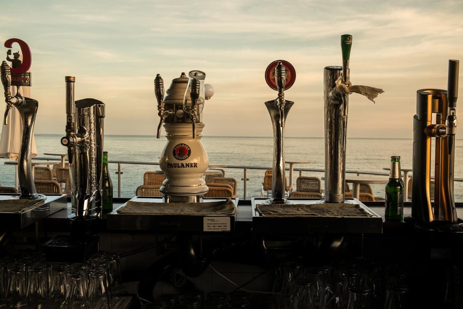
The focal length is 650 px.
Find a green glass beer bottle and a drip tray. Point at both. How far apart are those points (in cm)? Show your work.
Green glass beer bottle: at (394, 193), depth ≈ 227.9 cm
Drip tray: at (170, 219), depth ≈ 211.1 cm
Offset in the image plane ≈ 77.1 cm
Depth offset = 227.9 - 211.1 = 16.8 cm
Total distance = √(offset in the image plane² + depth offset²) = √(77.1² + 16.8²) = 78.9 cm
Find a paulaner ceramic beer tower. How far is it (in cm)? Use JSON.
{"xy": [182, 137], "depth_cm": 232.3}
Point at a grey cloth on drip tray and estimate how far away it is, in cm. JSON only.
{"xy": [179, 208], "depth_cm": 220.5}
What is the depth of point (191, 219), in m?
2.106
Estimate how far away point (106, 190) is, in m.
2.412
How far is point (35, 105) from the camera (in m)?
2.422
